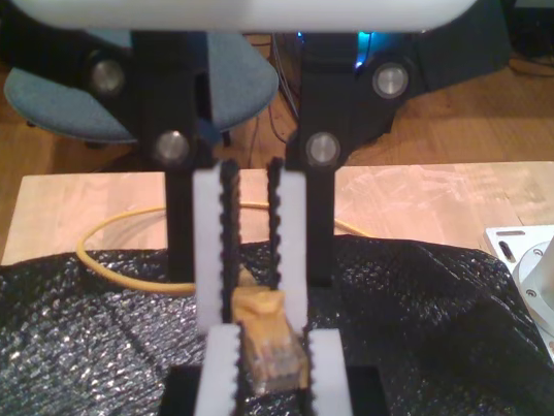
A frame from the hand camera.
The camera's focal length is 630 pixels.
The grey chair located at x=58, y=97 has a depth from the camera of 113.4 cm.
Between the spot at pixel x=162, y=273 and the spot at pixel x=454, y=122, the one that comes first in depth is the spot at pixel x=162, y=273.
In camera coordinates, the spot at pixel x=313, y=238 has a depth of 13.8 cm.
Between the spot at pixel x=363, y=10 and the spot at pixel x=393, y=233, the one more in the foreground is the spot at pixel x=363, y=10.
